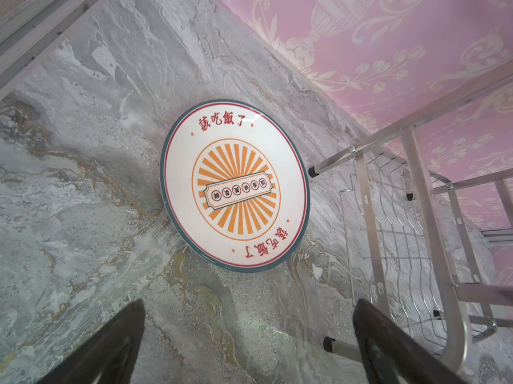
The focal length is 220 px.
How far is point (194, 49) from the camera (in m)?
0.302
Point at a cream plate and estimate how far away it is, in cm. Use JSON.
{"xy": [235, 186], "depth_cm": 27.0}
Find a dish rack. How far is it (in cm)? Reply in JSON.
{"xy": [421, 291], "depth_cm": 43.0}
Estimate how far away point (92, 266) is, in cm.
18.3
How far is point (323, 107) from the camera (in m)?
0.427
